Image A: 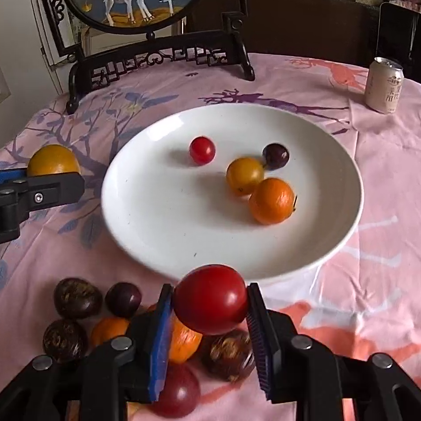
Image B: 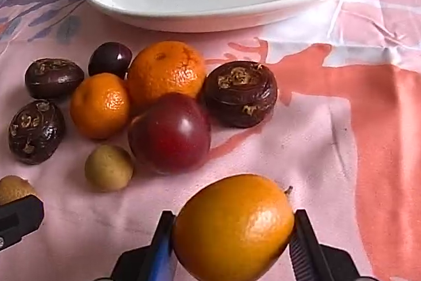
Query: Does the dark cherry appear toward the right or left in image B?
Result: Left.
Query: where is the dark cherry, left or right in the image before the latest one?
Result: Left.
